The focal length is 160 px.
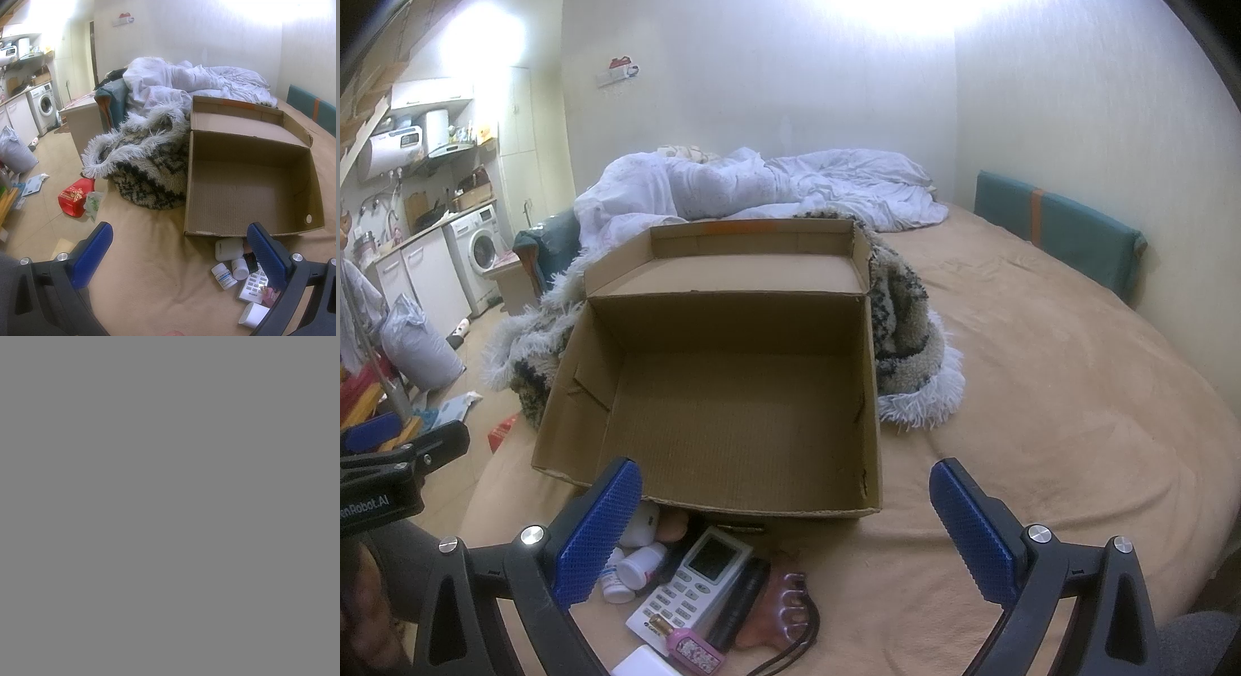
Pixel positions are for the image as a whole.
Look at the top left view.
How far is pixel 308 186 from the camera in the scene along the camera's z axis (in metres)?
0.254

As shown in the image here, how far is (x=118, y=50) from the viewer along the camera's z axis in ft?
4.322

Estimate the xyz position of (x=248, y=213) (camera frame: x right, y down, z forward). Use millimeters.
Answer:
(174, 100, 306)

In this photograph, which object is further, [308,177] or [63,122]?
[63,122]

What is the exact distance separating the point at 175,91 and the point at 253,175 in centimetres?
42.0

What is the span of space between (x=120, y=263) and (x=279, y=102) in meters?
1.731

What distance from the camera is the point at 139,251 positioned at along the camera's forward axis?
26.6cm

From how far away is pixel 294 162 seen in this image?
0.310 m

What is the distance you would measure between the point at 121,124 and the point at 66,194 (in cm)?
74.5

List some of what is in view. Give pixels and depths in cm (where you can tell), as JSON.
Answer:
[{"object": "white duvet", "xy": [182, 80], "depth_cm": 85.5}, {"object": "empty open cardboard box", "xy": [249, 186], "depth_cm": 33.7}, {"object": "white block", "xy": [253, 313]}, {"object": "shaggy patterned blanket", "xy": [145, 160], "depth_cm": 35.1}, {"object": "white remote", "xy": [253, 285], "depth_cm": 18.3}, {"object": "white jar", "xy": [227, 249], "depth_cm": 24.2}]

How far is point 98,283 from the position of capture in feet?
0.697

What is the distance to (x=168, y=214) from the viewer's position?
0.331 meters

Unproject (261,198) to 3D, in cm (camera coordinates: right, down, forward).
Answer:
(21.6, 6.9, 32.0)

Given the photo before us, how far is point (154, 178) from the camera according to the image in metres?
0.331

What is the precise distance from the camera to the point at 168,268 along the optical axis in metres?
0.239

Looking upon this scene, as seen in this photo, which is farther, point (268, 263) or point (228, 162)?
point (228, 162)

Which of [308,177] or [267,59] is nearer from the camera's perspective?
[308,177]

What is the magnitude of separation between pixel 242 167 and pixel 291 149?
132 millimetres
